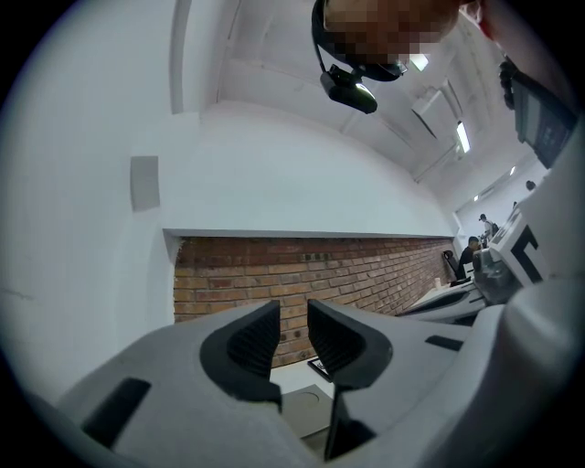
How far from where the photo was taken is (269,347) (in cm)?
8.8

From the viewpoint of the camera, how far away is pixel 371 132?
5.775 feet

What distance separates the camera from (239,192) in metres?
0.676

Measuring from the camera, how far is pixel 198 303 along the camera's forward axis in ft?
1.724

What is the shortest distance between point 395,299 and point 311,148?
152.5 cm

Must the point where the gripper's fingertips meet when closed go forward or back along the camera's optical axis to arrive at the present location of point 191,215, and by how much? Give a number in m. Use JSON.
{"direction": "forward", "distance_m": 0.432}

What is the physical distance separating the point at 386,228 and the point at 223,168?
1285 millimetres

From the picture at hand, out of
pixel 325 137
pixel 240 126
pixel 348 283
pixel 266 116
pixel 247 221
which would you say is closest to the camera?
pixel 247 221

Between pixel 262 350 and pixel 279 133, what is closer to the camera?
pixel 262 350

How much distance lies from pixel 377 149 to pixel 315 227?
7.866 ft

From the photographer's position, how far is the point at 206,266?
61.2 cm

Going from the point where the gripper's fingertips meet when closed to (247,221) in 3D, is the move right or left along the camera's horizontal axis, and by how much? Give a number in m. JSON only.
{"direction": "left", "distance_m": 0.225}

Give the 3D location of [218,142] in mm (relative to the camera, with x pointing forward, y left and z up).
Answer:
(793, 519, 638)

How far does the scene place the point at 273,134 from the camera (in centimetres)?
105.8

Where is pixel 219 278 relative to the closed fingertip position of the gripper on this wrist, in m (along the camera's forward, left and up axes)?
(0.504, 0.368, -0.170)

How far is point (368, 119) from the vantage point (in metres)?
1.562

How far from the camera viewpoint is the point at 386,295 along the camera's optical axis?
0.920 m

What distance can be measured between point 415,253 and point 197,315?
2.135 m

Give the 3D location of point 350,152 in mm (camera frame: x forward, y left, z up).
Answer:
(1492, -711, 1004)

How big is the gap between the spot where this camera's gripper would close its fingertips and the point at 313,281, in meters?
0.717

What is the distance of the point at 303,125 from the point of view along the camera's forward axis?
54.93 inches

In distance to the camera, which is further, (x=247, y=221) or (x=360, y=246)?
(x=360, y=246)

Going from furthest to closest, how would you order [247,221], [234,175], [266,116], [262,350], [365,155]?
[365,155] > [266,116] > [234,175] > [247,221] > [262,350]

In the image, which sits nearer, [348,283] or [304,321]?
[304,321]

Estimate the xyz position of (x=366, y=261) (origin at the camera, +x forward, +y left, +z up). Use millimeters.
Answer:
(999, -582, -228)

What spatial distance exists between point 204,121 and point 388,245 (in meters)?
2.037

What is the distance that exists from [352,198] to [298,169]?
470 millimetres
